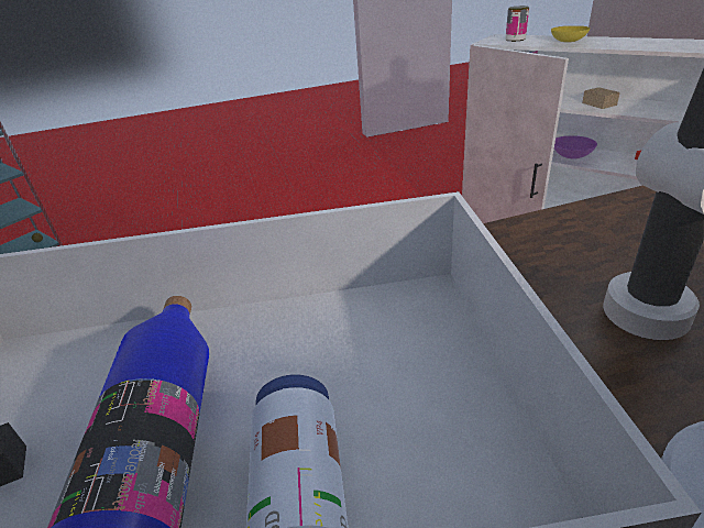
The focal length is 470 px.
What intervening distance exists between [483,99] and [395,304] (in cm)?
146.8

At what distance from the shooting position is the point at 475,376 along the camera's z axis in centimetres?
48.7

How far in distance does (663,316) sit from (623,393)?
10.1 centimetres

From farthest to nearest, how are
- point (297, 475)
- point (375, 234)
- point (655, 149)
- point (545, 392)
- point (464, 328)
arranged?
point (375, 234)
point (464, 328)
point (655, 149)
point (545, 392)
point (297, 475)

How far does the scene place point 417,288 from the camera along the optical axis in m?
0.62

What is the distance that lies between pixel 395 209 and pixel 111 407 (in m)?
0.36

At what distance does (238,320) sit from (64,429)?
0.21 meters

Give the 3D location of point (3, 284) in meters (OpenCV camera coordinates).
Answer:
(-0.411, 0.024, 0.556)

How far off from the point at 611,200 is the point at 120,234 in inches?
94.47

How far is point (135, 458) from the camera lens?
1.126 ft

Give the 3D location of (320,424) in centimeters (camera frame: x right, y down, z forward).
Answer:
(-2.5, 12.9, 38.0)

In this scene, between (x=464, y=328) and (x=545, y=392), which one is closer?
(x=545, y=392)

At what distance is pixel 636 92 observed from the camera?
1.71 metres

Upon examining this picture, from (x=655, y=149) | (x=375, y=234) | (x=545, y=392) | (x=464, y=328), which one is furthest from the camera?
(x=375, y=234)

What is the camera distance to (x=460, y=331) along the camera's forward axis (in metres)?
0.54

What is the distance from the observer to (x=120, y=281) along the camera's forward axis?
0.57 m

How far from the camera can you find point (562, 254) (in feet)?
2.16

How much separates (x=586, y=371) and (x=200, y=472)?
0.33m

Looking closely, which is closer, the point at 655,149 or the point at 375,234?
the point at 655,149

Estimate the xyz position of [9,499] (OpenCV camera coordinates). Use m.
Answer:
(-0.302, 0.208, 0.415)

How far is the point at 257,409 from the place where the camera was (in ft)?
1.31

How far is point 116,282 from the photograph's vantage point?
575 mm
